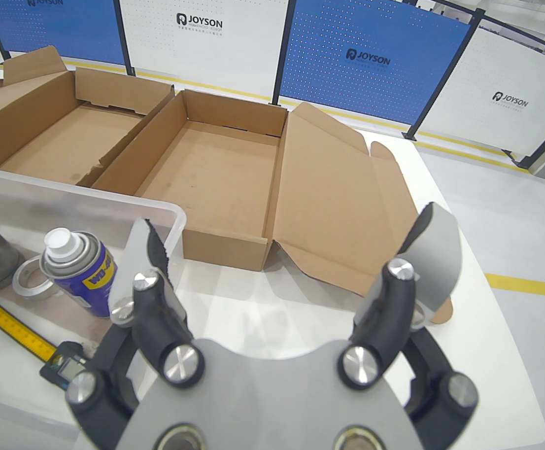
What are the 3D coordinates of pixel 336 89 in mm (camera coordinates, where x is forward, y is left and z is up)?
(2140, -622, 1299)

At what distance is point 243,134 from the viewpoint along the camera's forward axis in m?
0.481

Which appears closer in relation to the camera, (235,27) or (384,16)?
(384,16)

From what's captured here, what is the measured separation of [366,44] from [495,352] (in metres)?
2.336

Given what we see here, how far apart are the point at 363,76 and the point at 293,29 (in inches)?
29.55

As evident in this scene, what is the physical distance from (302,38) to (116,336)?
2.425 meters

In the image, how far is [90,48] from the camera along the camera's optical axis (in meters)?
2.056

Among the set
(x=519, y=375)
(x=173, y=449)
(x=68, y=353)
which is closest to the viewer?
(x=173, y=449)

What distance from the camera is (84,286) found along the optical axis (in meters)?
0.186

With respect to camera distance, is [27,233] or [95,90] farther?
[95,90]

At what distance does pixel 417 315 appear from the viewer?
3.23 inches

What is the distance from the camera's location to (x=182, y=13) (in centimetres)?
179.2

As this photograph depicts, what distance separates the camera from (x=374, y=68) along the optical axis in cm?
195.4

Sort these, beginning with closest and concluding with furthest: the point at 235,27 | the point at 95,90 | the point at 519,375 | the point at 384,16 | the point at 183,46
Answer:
the point at 519,375, the point at 95,90, the point at 384,16, the point at 235,27, the point at 183,46

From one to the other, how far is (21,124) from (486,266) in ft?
6.813

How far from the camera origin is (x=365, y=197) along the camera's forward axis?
393 mm

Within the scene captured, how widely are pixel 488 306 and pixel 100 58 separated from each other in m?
3.248

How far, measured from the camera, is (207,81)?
2.217 metres

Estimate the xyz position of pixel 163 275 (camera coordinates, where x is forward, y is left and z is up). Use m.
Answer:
(0.086, 0.039, -0.018)

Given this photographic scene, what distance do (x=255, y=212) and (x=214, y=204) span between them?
2.52 inches

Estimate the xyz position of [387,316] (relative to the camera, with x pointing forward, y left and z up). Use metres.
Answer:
(0.072, -0.035, -0.028)

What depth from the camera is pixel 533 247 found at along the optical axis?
5.120ft

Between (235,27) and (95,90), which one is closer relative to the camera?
(95,90)
